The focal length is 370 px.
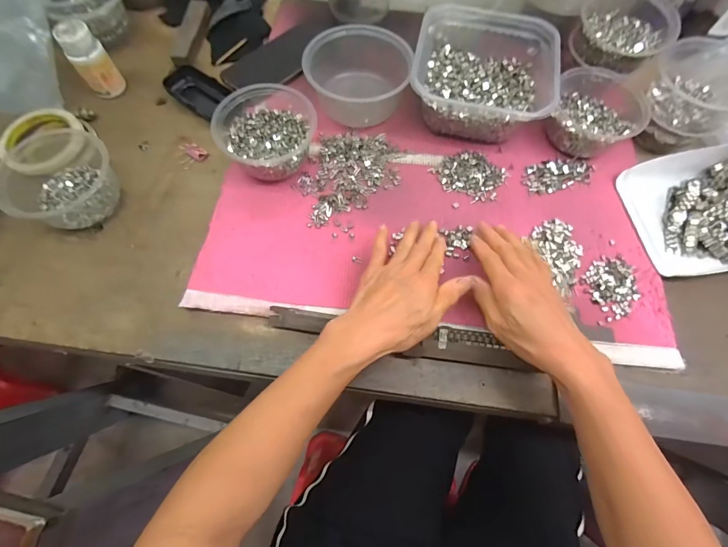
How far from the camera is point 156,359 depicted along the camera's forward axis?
38.1cm

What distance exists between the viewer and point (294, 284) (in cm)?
40.7

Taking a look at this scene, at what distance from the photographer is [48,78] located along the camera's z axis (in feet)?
1.56

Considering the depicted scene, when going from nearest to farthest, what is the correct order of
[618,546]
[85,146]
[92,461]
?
[618,546] → [85,146] → [92,461]

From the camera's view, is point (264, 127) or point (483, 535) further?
point (483, 535)

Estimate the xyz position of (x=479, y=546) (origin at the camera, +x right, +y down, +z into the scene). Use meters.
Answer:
(0.159, 0.375, 0.505)

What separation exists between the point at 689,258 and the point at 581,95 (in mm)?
252

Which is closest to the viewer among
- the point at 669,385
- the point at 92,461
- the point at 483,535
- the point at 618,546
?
the point at 618,546

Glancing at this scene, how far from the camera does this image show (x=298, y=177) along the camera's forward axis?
459mm

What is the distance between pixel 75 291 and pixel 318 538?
0.40m

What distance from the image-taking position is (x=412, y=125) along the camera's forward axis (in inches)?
19.50

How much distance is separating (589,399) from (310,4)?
0.67 m

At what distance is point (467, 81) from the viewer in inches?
20.01

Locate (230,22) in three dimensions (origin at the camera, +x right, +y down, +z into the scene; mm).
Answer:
(-204, -382, 561)

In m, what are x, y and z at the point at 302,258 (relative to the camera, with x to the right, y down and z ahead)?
(-0.070, -0.017, 0.420)

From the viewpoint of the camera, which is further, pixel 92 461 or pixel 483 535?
pixel 92 461

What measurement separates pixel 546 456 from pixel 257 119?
23.88 inches

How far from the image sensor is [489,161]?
1.568 ft

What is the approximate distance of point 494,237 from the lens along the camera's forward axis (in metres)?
0.39

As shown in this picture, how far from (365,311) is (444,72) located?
37.5 centimetres

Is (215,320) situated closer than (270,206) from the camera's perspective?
Yes

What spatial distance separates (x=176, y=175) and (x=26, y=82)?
229 millimetres

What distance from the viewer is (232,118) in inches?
17.28
